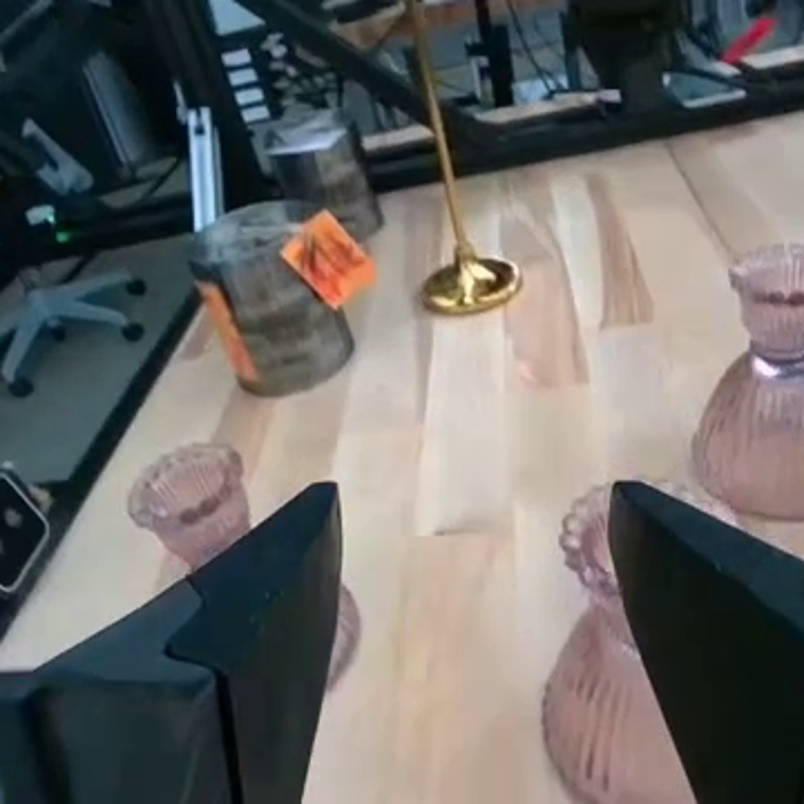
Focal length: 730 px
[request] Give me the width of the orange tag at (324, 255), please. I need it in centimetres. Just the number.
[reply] 4.5
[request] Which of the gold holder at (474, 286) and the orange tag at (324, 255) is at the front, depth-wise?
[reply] orange tag
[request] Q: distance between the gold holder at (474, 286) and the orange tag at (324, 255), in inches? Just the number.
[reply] 4.3
